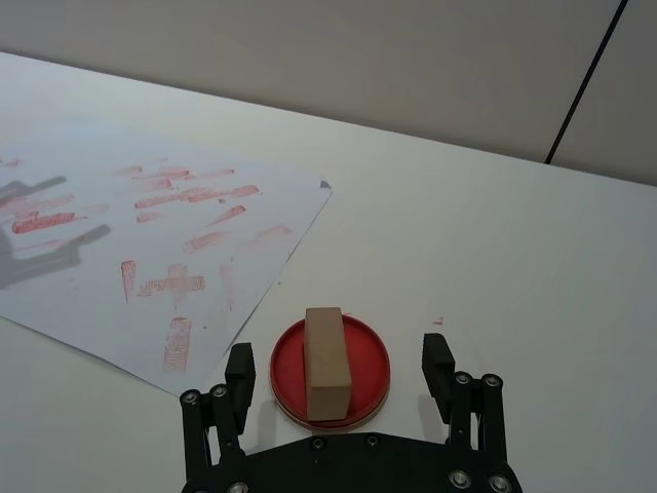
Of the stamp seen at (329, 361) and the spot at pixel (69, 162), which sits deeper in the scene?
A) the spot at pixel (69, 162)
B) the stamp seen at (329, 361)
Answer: A
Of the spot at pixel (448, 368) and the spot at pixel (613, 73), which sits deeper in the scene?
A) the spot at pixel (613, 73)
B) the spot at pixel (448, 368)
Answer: A
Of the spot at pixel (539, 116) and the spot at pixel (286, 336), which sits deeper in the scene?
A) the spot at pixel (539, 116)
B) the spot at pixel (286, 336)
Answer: A
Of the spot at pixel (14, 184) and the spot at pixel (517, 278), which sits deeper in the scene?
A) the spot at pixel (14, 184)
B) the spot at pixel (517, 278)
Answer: A
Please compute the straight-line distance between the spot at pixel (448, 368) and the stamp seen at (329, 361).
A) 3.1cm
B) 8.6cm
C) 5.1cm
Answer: C
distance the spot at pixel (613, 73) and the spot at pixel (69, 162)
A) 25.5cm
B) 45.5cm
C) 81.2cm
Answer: B
